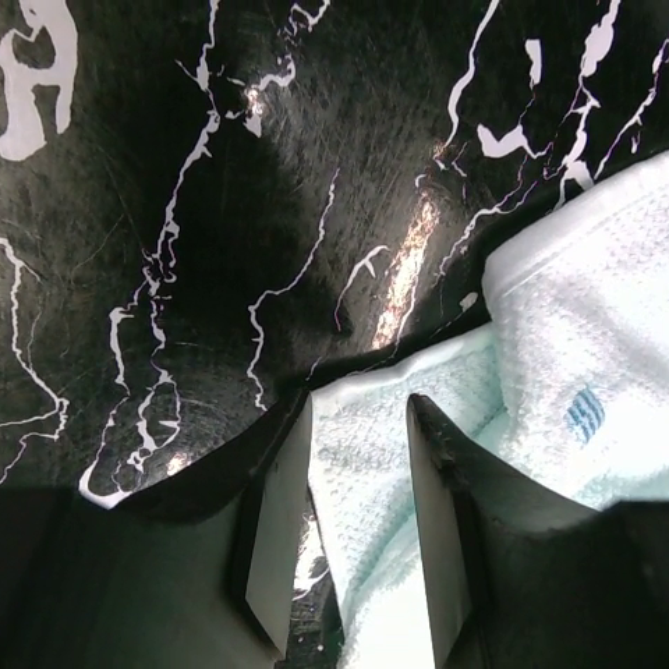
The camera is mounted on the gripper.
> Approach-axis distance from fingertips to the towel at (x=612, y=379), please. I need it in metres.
0.026 m
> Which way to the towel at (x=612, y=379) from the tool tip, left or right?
right
